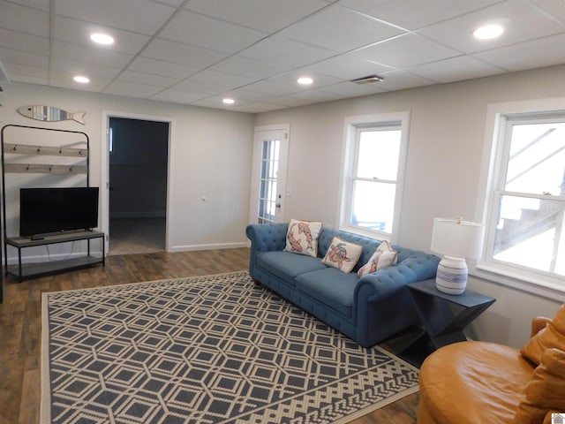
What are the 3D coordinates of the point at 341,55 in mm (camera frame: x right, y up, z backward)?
(449, 1199, -2770)

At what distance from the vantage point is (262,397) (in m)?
2.35

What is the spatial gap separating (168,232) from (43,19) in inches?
155

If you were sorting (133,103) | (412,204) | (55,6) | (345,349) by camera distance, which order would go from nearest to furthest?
(55,6), (345,349), (412,204), (133,103)

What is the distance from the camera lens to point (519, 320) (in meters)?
2.91

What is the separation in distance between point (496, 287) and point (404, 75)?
2.00 metres

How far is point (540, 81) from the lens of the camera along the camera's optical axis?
9.10 ft

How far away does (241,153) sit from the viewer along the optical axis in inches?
255

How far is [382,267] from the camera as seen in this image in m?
3.34

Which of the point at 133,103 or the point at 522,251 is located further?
the point at 133,103

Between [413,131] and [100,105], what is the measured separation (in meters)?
4.25

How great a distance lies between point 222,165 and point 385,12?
15.2ft

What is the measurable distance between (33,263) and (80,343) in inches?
105

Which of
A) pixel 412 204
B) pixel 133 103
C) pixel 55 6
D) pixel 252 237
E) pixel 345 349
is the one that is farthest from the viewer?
pixel 133 103

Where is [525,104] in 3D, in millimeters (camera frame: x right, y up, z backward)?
(1914, 844, -2850)

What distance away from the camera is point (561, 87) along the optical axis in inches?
105

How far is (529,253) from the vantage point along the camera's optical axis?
3004 mm

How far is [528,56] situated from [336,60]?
1.35 meters

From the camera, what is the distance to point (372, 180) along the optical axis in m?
4.34

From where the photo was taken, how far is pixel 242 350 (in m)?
2.95

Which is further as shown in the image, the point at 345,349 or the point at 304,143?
the point at 304,143

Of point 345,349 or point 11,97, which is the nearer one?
point 345,349

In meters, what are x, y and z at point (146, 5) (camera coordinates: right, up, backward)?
(-0.79, 1.19, -2.10)
